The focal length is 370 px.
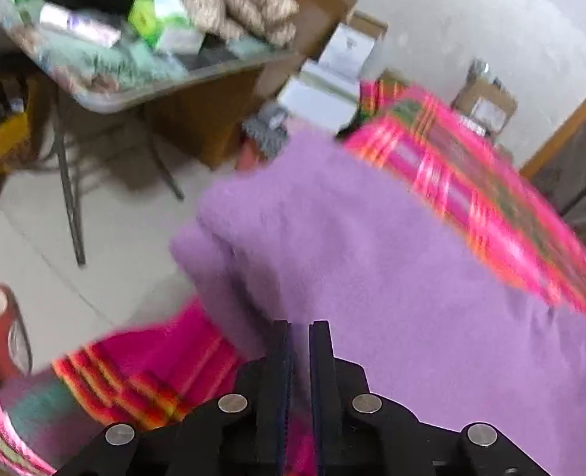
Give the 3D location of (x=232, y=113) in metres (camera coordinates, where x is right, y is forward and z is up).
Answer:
(-0.193, 1.108, 0.395)

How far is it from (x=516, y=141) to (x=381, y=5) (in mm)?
781

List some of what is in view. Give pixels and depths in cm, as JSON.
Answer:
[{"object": "plaid bedspread", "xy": [480, 178], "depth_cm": 47.3}, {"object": "folding table", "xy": [165, 77], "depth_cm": 48.9}, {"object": "purple garment", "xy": [397, 279], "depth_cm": 19.9}]

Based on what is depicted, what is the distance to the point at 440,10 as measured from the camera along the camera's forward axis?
3.711 ft

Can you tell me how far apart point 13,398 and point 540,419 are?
1.075 ft

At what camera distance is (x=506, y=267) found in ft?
1.125

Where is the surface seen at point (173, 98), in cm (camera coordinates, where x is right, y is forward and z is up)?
(-41.3, 115.1, 47.8)

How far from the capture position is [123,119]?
1.178 m

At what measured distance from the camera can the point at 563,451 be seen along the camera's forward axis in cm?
19.4

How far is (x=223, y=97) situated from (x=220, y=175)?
0.982ft

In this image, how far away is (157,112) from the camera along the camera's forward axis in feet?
3.979

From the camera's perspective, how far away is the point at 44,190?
88.9cm

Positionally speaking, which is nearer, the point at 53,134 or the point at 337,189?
the point at 337,189

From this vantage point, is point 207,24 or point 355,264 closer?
point 355,264

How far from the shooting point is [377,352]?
17.1 centimetres

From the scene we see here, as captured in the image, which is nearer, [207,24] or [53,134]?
[207,24]

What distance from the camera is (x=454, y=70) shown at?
4.055 ft

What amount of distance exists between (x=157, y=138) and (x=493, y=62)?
1.313 metres
